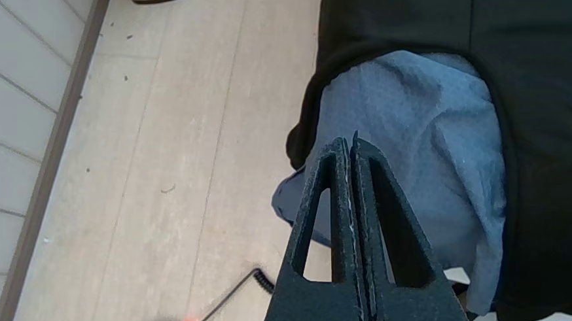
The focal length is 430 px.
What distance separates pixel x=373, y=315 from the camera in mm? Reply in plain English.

76 millimeters.

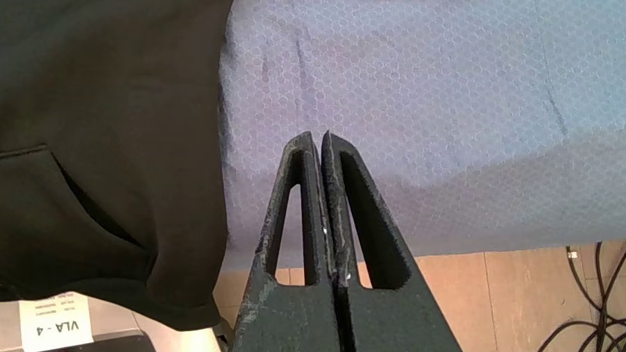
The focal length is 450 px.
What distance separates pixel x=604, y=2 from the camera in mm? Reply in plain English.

319 millimeters.

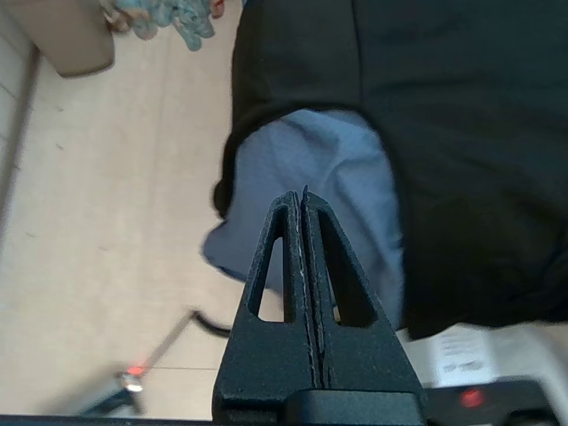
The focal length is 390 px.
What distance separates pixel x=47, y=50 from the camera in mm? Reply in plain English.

993 millimeters.

